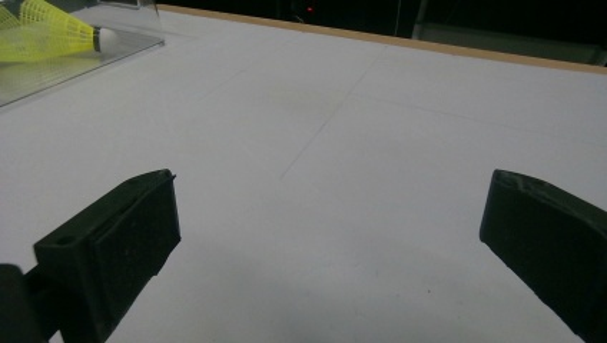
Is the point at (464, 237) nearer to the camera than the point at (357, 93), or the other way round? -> It's the point at (464, 237).
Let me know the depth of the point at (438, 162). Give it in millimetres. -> I'd estimate 217 mm.
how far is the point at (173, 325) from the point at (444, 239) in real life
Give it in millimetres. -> Around 139 mm, point to point.
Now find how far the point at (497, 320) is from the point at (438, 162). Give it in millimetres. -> I'd say 110 mm.
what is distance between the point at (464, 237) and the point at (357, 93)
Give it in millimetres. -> Straight line: 171 mm.
